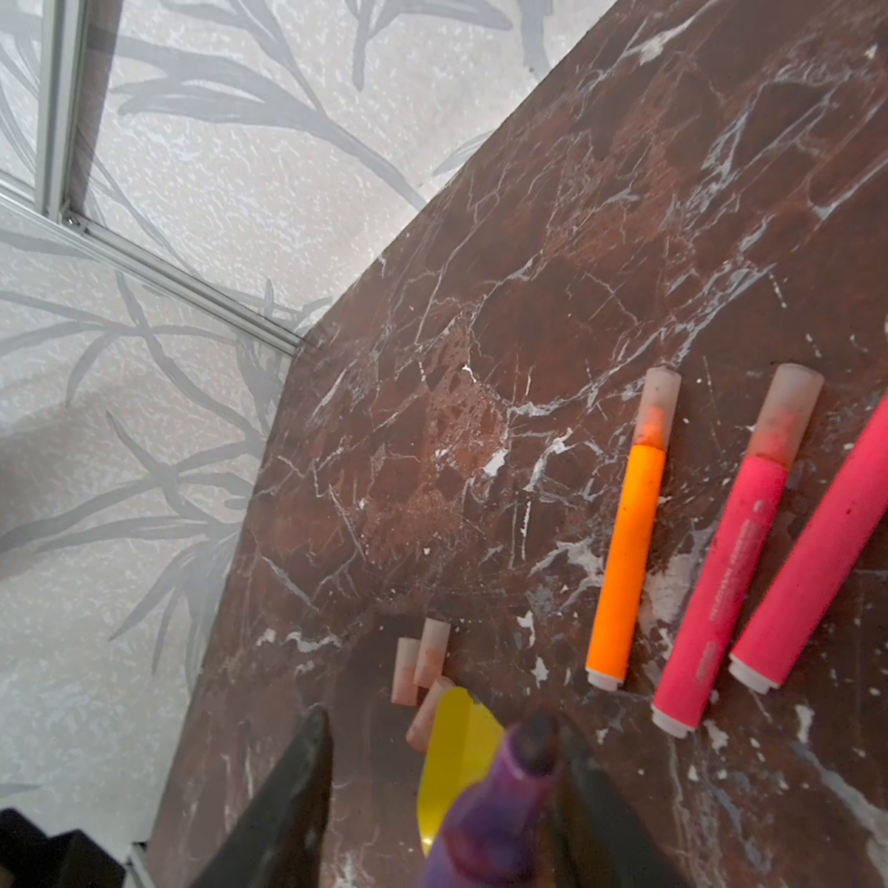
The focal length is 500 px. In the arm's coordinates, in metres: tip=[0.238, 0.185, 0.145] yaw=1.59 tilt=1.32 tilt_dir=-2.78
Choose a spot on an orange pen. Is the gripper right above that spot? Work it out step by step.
Orange pen: at (619, 599)
Going straight down, the gripper lands at: (763, 790)
Gap right in the picture ≈ -0.026 m
Gap up in the picture ≈ 0.066 m
Picture right, in the arm's axes = (cos(yaw), sin(yaw)) = (cos(1.59), sin(1.59)) = (-0.019, 1.000)
Picture up, in the arm's axes = (-sin(yaw), cos(yaw)) = (-1.000, -0.019)
Move = gap right × picture right + gap up × picture up = -0.026 × (-0.019, 1.000) + 0.066 × (-1.000, -0.019) = (-0.066, -0.027) m
Goal = tip + move = (0.238, 0.185) + (-0.066, -0.027) = (0.172, 0.158) m
Length of the move = √((-0.066)² + (-0.027)²) = 0.071 m
Lined up (within 0.02 m)? 0.071 ≥ 0.02, so no
